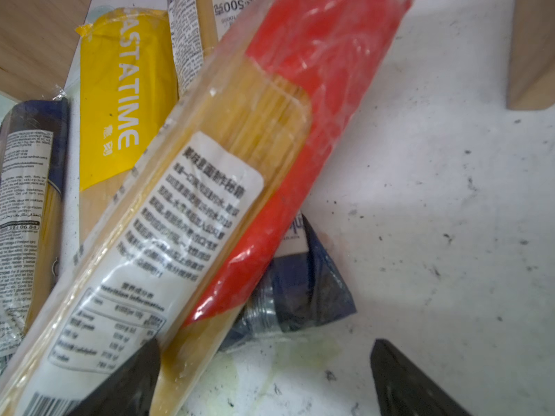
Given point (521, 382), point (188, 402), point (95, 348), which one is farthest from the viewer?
point (188, 402)

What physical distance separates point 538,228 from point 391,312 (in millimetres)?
69

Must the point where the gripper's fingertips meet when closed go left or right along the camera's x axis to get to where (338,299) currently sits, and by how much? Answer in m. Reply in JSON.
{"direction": "right", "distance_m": 0.034}

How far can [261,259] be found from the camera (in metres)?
0.084

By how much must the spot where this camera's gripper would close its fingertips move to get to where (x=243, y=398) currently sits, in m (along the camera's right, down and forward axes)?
(-0.013, 0.044, 0.033)

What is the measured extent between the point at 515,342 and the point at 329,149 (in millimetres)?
107

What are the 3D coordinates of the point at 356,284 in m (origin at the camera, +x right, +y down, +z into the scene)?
(0.041, 0.037, 0.120)

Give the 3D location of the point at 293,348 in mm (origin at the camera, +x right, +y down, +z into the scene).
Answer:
(9, 71, 123)

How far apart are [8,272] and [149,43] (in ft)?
0.645

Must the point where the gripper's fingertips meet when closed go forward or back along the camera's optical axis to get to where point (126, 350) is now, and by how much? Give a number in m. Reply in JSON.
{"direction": "back", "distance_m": 0.017}

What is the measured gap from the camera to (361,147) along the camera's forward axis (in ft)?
0.443

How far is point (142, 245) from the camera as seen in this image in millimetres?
76

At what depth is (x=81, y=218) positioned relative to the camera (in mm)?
155

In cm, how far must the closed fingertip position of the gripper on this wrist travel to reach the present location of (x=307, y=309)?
2.6

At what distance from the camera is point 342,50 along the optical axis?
78 millimetres

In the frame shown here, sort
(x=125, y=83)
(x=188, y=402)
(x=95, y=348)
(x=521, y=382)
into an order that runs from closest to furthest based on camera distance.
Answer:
(x=95, y=348)
(x=521, y=382)
(x=188, y=402)
(x=125, y=83)

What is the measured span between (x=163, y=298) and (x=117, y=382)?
0.97 inches

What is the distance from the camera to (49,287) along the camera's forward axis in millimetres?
183

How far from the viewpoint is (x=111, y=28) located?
0.187 m

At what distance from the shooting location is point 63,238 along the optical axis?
0.658ft

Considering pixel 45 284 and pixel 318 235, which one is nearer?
pixel 318 235

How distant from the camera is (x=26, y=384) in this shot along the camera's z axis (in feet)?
0.242

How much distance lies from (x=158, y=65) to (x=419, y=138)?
18.2cm

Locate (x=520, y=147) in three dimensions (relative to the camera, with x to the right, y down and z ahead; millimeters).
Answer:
(110, -25, 113)

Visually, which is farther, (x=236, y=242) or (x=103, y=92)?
(x=103, y=92)

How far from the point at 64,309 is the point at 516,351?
0.174 m

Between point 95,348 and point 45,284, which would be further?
point 45,284
